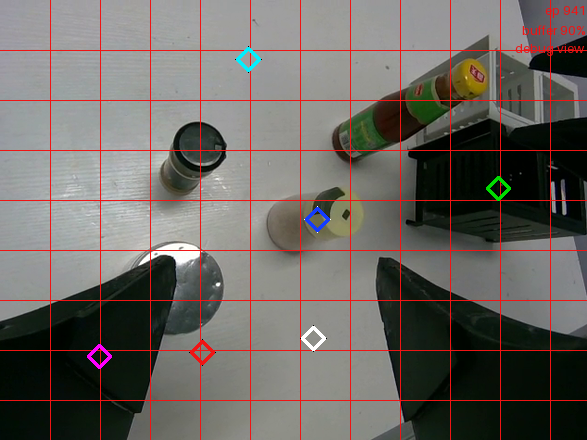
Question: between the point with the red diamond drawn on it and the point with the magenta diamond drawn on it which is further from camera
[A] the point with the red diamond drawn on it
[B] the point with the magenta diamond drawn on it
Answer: A

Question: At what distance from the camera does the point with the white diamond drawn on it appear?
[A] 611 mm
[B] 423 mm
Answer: B

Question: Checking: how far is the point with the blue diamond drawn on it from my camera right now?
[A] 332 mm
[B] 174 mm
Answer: A

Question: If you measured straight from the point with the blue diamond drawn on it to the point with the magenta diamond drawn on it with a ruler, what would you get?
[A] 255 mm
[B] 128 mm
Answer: A

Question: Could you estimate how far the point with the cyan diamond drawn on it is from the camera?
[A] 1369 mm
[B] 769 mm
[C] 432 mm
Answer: C

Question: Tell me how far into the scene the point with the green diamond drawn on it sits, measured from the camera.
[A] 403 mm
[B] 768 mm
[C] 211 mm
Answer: A

